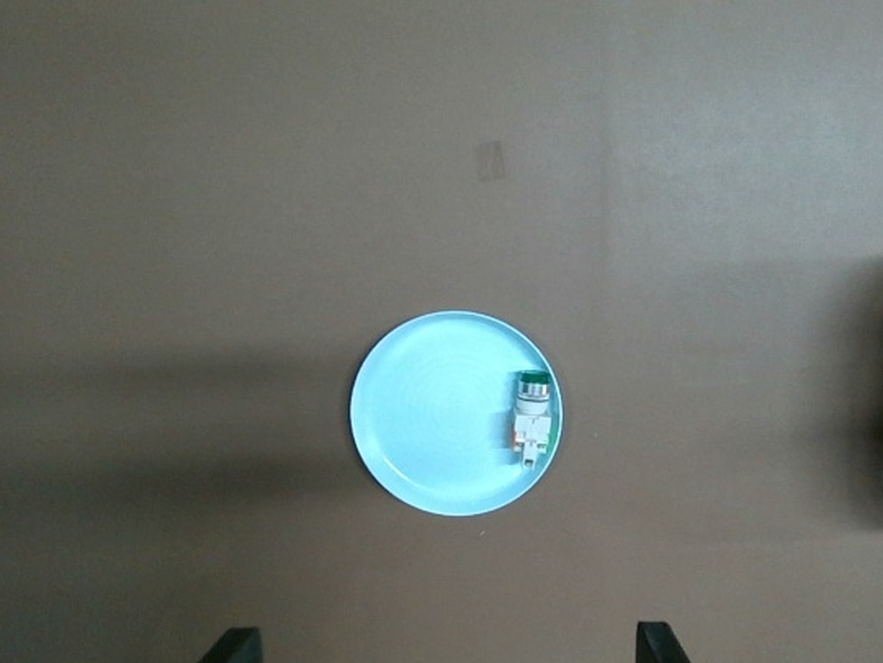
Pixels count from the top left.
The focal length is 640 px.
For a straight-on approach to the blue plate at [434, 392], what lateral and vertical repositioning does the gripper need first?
left by 1.7 inches, up by 1.3 inches
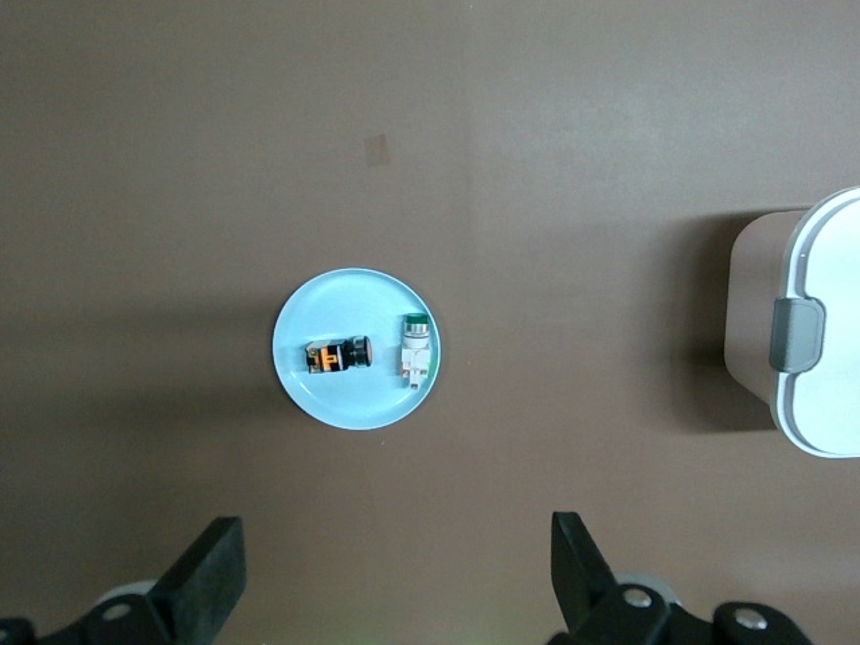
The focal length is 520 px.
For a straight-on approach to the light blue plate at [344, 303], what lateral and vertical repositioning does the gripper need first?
left by 3.5 inches, up by 2.1 inches
